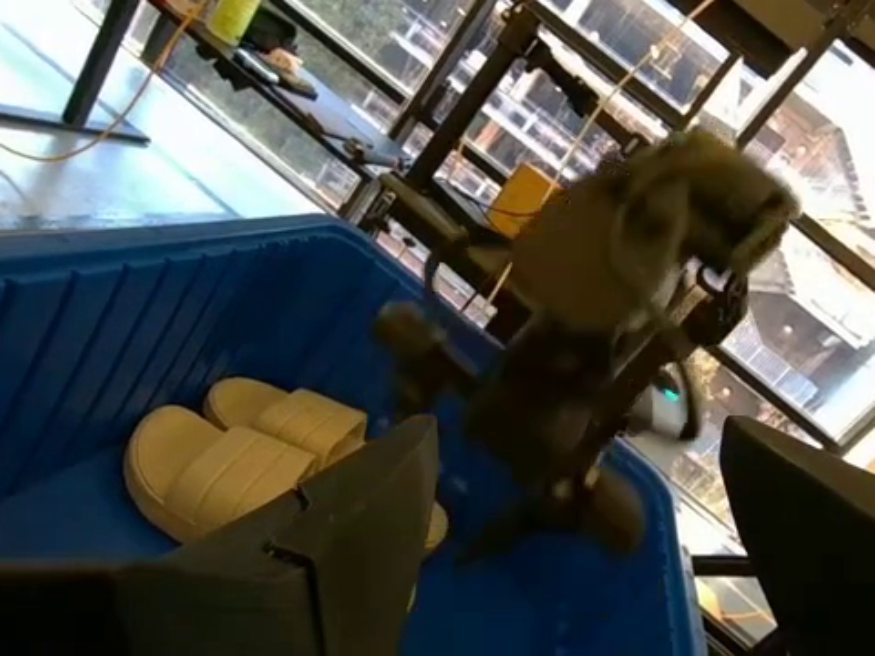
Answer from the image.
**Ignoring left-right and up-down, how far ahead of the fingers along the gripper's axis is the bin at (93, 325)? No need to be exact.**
21 centimeters

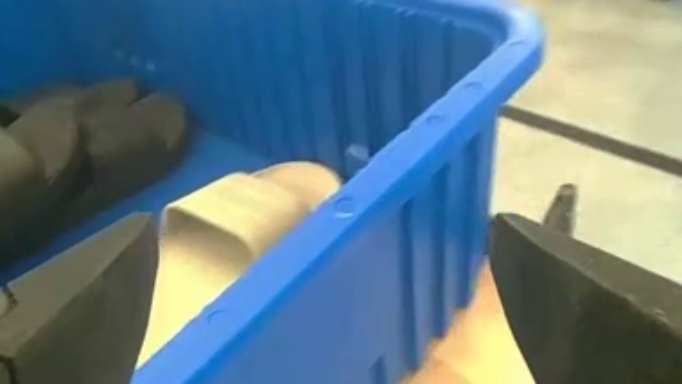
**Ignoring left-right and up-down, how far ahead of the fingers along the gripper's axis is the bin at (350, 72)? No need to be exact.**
33 centimeters

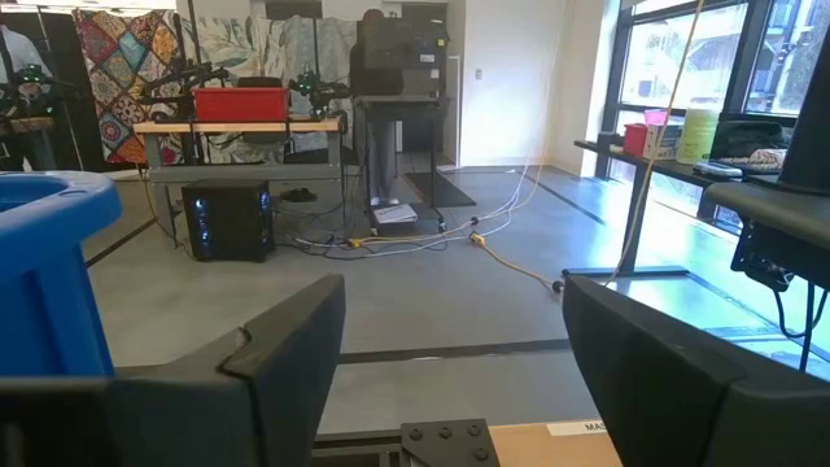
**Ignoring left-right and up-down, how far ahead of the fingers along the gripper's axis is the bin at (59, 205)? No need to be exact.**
6 centimeters

